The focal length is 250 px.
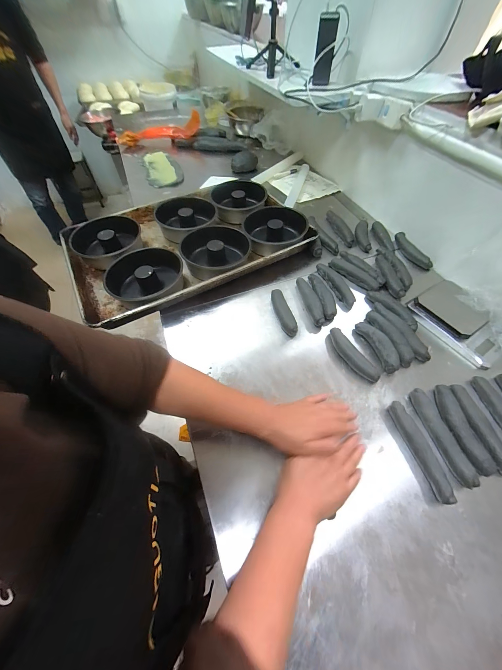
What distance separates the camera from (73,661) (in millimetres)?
137

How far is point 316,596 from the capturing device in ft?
1.022

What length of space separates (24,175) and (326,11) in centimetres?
185.9

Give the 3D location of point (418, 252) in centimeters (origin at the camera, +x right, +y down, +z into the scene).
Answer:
(45.0, -22.3, 67.1)

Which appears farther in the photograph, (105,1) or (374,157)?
(105,1)

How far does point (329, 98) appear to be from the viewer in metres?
0.667

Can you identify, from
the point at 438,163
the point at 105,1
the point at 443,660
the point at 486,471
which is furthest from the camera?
the point at 105,1

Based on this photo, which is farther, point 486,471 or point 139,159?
point 139,159

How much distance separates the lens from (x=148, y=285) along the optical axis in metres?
0.610

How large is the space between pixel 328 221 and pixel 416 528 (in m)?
0.749

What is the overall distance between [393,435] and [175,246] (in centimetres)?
68.0

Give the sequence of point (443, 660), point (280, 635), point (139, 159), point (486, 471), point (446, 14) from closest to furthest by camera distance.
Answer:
1. point (280, 635)
2. point (443, 660)
3. point (486, 471)
4. point (446, 14)
5. point (139, 159)

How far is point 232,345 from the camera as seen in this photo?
526mm

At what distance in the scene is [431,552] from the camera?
0.339 m

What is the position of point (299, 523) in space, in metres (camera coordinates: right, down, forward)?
(0.059, 0.228, 0.301)

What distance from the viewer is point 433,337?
52.6 centimetres

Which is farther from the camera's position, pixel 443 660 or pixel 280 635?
pixel 443 660

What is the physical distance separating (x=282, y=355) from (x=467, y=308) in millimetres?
428

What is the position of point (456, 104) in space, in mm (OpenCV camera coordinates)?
(485, -542, 586)

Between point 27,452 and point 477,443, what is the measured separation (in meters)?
0.564

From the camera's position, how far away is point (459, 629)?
0.297 metres

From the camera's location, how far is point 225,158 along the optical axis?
42.25 inches

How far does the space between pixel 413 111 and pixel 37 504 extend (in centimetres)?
91.0
